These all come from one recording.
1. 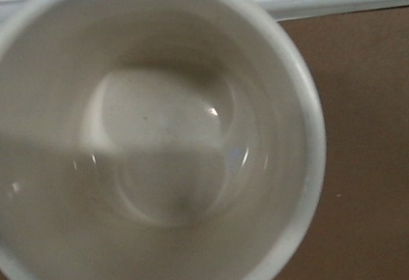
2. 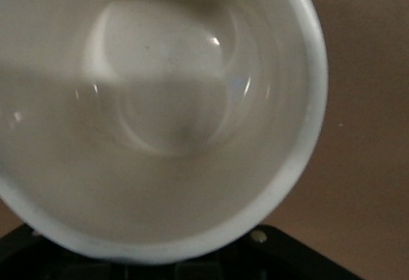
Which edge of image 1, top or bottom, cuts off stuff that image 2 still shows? Bottom
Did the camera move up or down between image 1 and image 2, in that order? Down
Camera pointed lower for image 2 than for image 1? Yes
